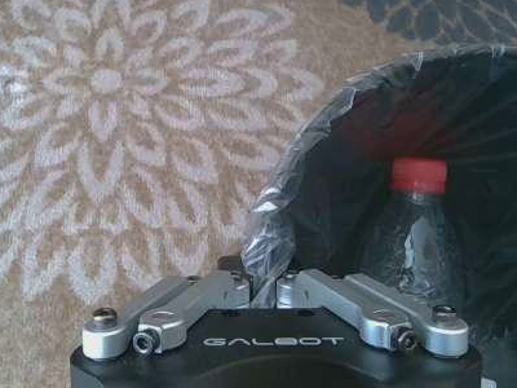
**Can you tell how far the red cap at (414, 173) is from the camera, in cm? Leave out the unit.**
24.2

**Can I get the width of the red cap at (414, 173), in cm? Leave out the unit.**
1.6

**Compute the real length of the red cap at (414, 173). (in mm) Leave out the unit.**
26

